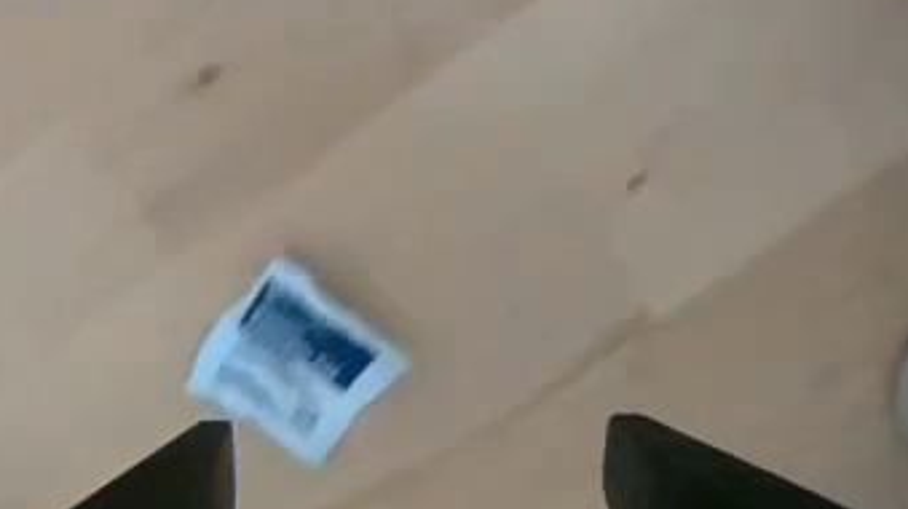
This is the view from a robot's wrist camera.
Operator: Placing a thin print of this photo face down on a lightbox and looking down through the paper, which side would the narrow white packet at (301, 365) appear on: right or left?
Robot: Right.
Operator: Say the narrow white packet at (301, 365) is blown rightward. Does it drift toward the middle or the edge of the image?
Robot: The middle.
